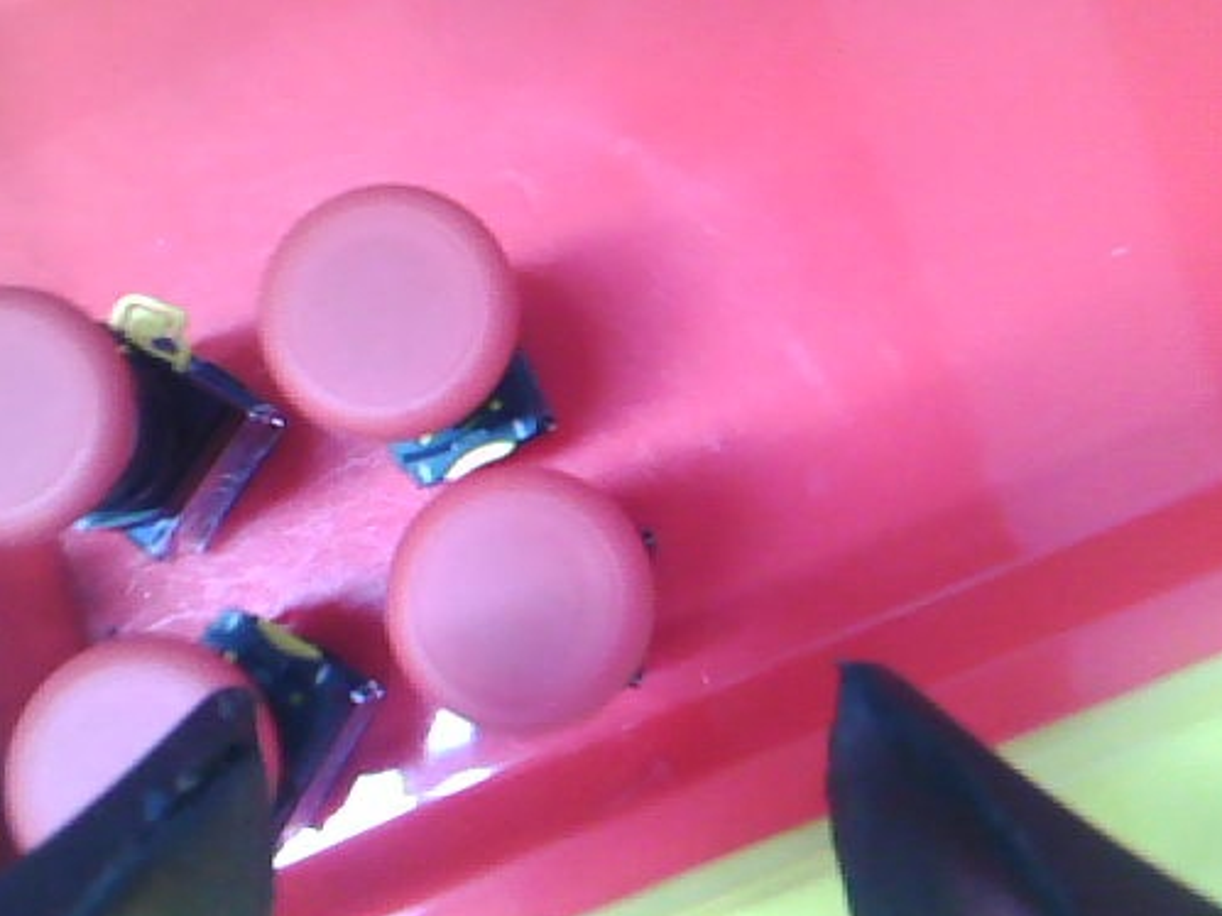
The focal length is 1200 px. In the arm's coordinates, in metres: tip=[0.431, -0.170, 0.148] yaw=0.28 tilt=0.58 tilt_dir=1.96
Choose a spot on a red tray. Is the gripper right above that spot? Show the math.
Red tray: pixel (865, 172)
Spot straight below the gripper: (613, 739)
Error right in the image ≈ 0.056 m
Error up in the image ≈ 0.113 m
Image right, in the arm's axes = (cos(yaw), sin(yaw)) = (cos(0.28), sin(0.28)) = (0.961, 0.276)
Image up, in the arm's axes = (-sin(yaw), cos(yaw)) = (-0.276, 0.961)
Move = error right * image right + error up * image up = 0.056 * (0.961, 0.276) + 0.113 * (-0.276, 0.961) = (0.023, 0.124) m
Target = tip + move = (0.431, -0.170) + (0.023, 0.124) = (0.454, -0.046) m
Distance to move = sqrt(0.023^2 + 0.124^2) = 0.126 m
Lined up (within 0.02 m)? 0.126 >= 0.02, so no
